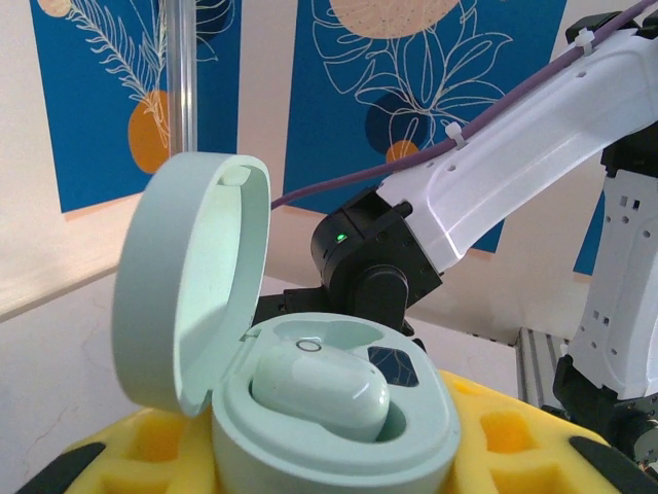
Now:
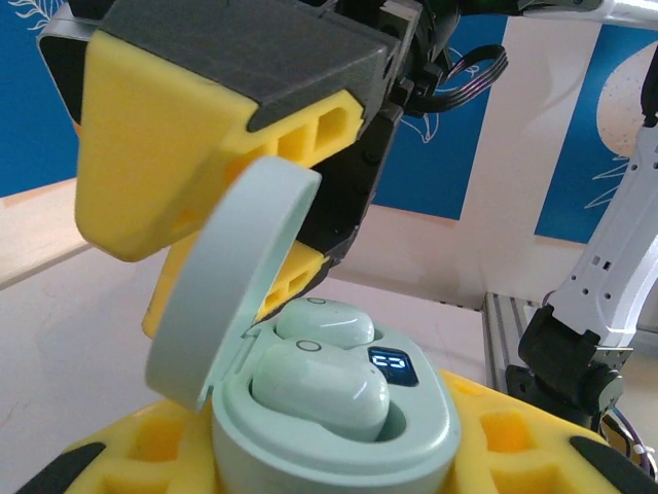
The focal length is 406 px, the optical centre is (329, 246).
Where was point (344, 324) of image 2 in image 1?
moved
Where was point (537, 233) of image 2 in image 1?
[576, 270]
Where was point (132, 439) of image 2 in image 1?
on the gripper
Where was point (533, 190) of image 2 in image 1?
[572, 227]
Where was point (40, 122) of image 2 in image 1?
[101, 145]
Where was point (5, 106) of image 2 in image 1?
[73, 131]
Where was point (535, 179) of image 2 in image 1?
[574, 216]
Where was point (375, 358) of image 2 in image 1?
moved
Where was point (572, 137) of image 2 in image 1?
hidden
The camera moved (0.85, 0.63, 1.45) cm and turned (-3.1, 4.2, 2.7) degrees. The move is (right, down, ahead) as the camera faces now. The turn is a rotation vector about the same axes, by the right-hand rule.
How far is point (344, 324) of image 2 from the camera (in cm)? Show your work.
Match in image 1: it moved, so can't triangulate
Depth: about 9.2 cm
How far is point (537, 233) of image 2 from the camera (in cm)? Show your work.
Match in image 1: (576, 270)
Lens distortion: small
Without the rotation = (576, 270) rotated by (3.1, -4.2, -2.7) degrees = (537, 237)
Shift in y = 237 - 233 = 4 px, too small to triangulate
Depth: about 67.8 cm
